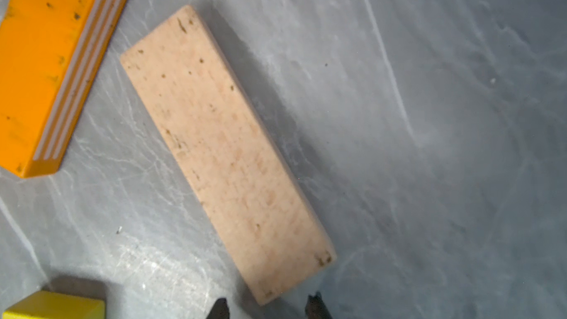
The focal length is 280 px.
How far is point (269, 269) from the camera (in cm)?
8.9
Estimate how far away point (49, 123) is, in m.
0.097
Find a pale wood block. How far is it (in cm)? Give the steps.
Position in the image: (271, 232)
Edge pixels: (154, 30), (299, 282)
Size in the image = sqrt((299 - 154)^2 + (282 - 30)^2) = 291 px
Physical size ≈ 8.8 cm
Depth = focal length * physical size / size in the image = 280 * 8.8 / 291 = 8.5 cm
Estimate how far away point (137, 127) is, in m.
0.107
